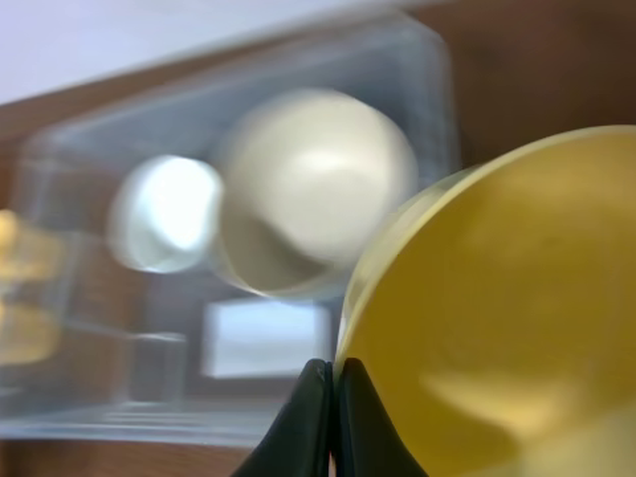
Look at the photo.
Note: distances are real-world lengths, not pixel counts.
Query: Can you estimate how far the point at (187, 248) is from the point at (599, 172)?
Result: Roughly 39.6 cm.
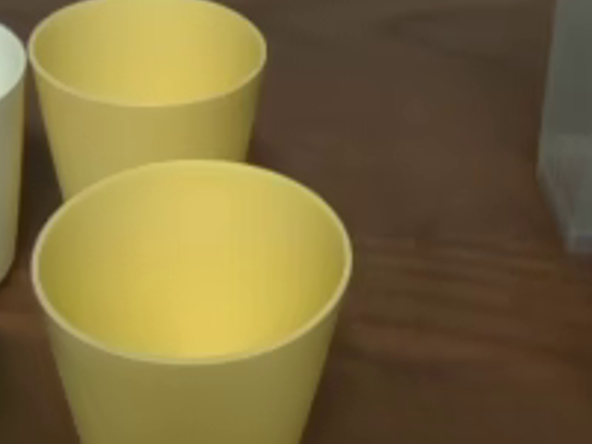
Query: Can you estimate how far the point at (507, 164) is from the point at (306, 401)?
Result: Roughly 20.1 cm.
